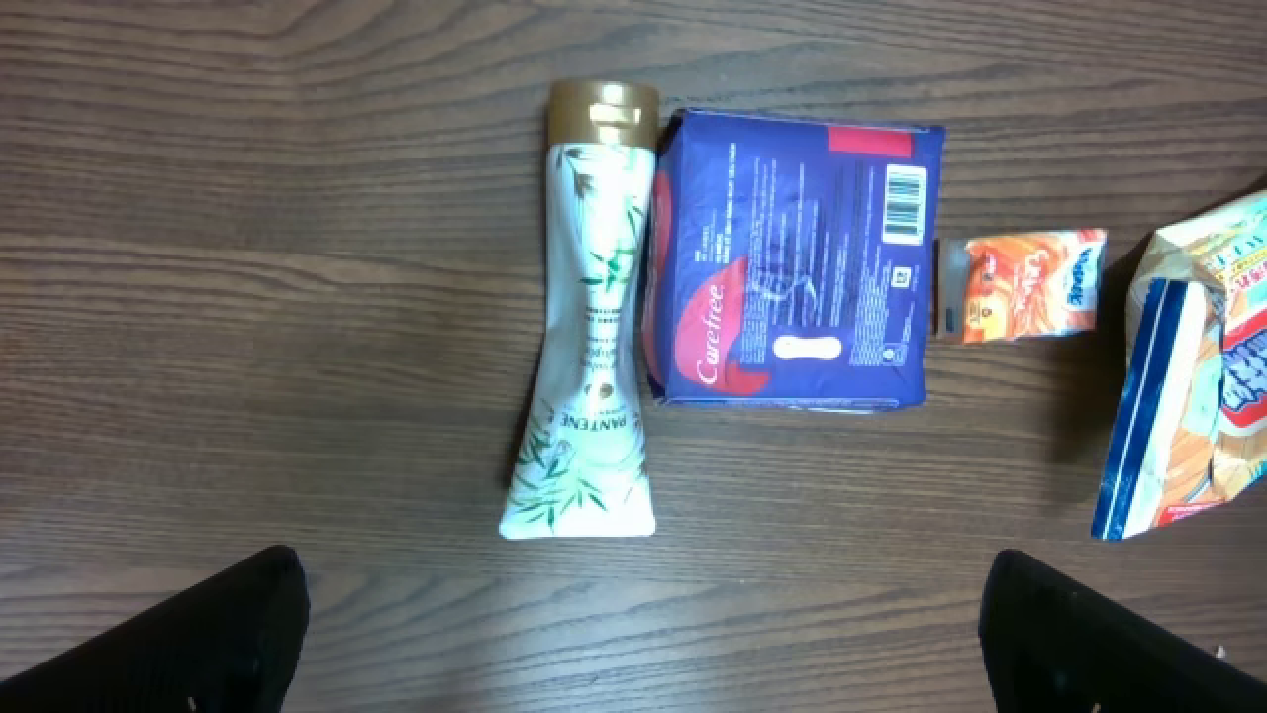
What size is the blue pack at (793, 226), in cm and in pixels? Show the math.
Real span ~ 11.8 cm
Edges: (781, 405), (801, 122)
Apparent span = sqrt((801 - 781)**2 + (405 - 122)**2) = 284 px
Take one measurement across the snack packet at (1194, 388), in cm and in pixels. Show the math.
Real span ~ 16.5 cm
Edges: (1175, 519), (1223, 206)
Apparent span = sqrt((1223 - 1175)**2 + (519 - 206)**2) = 317 px
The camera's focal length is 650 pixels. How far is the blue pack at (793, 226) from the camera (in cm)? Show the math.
Depth = focal length * real span / apparent span = 650 * 11.8 / 284 = 27.0 cm
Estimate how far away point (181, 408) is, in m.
0.309
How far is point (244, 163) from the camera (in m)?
0.295
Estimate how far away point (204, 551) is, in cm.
32.0
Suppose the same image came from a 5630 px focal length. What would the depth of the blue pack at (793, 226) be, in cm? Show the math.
Depth = focal length * real span / apparent span = 5630 * 11.8 / 284 = 233.9 cm
